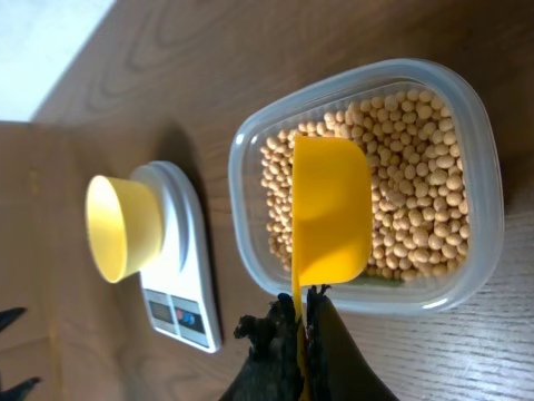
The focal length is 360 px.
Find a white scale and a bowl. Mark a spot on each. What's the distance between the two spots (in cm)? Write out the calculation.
White scale: pixel (181, 312), depth ≈ 42.7 cm
Bowl: pixel (369, 295), depth ≈ 18.4 cm
Gap in the image plane ≈ 19.0 cm
Depth gap = 42.7 - 18.4 = 24.3 cm
Distance = sqrt(gap in the image plane^2 + depth gap^2) = sqrt(19.0^2 + 24.3^2) = 30.8 cm
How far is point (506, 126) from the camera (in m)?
0.19
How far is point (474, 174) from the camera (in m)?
0.14
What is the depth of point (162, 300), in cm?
45.5
